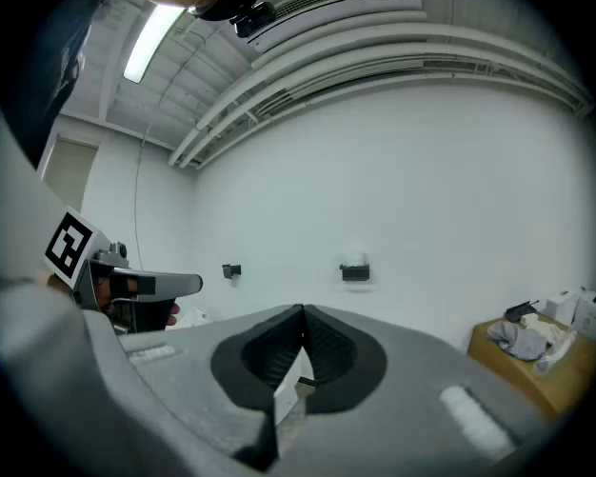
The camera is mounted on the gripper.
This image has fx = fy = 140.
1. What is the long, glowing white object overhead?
A ceiling light
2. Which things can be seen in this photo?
A grey gripper with black fingers, another handheld device with a black-and-white square tag, a white wall with two small dark fixtures, ceiling pipes, a light, and a brown surface with cloth and other items on it.
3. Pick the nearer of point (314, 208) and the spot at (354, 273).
the spot at (354, 273)
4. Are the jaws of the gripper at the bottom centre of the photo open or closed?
Nearly closed, with the tips together
